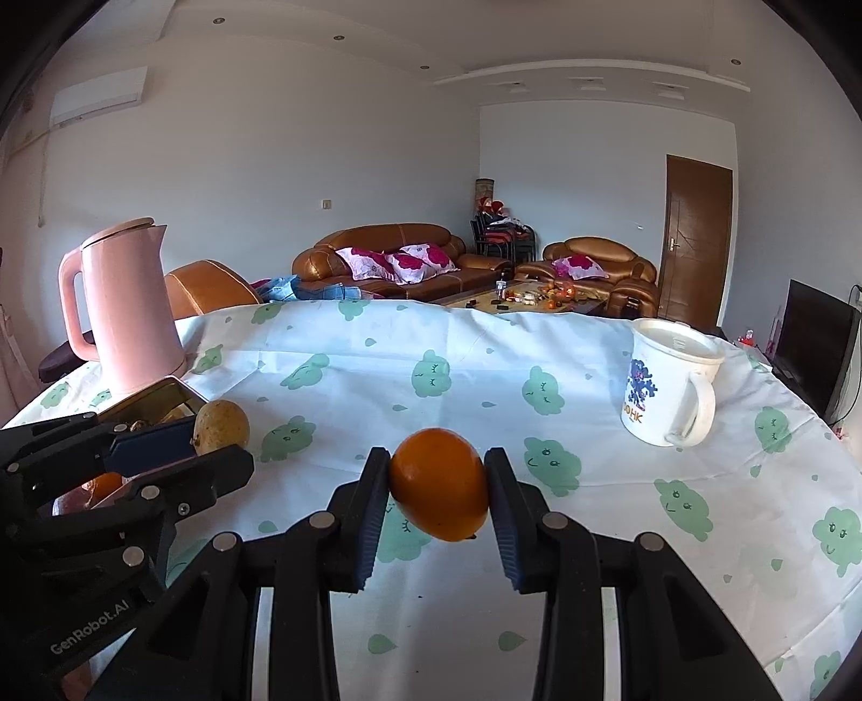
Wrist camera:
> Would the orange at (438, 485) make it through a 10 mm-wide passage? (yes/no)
No.
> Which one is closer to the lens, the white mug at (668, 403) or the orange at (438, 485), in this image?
The orange.
